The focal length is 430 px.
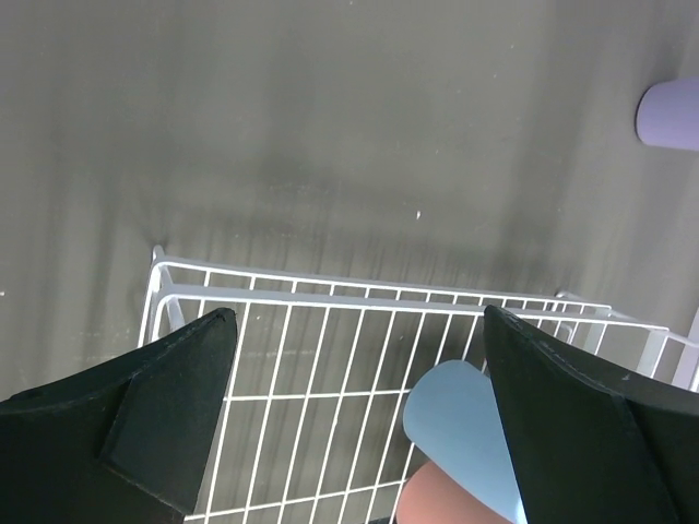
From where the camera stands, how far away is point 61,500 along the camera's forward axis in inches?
2.67

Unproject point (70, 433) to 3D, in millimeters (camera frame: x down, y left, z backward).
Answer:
(27, 45, -67)

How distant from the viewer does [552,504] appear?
0.10 m

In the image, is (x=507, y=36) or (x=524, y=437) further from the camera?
(x=507, y=36)

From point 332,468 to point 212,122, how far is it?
0.30m

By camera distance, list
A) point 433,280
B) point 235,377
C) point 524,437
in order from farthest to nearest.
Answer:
1. point 433,280
2. point 235,377
3. point 524,437

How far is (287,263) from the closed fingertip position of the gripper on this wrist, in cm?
16.4

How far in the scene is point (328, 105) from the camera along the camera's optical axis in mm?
288

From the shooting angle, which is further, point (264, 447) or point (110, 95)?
point (264, 447)

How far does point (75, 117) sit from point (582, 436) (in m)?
0.27

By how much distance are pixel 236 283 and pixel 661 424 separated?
263 millimetres

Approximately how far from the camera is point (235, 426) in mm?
318

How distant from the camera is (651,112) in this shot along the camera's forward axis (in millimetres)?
417

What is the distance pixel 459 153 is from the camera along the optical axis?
1.139 ft

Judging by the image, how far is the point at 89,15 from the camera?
0.22m

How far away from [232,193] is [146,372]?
0.657 ft

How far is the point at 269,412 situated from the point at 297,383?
3.0 cm

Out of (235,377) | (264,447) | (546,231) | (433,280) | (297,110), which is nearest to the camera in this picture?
(297,110)

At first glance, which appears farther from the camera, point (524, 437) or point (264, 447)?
point (264, 447)

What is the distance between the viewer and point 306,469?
1.173ft

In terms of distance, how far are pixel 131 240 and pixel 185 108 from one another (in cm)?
8.5

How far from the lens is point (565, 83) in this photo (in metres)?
0.38

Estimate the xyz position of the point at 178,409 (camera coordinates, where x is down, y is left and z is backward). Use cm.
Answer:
(3.6, 4.4, -10.4)

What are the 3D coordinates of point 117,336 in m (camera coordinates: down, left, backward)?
(0.046, 0.149, -0.265)

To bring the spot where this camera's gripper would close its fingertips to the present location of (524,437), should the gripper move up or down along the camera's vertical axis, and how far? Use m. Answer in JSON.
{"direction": "down", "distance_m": 0.026}

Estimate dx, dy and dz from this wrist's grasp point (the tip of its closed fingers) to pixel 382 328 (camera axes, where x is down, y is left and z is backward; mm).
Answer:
(35, -22, -207)

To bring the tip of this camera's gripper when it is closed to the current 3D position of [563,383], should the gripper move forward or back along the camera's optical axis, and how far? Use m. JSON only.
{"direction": "back", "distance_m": 0.061}
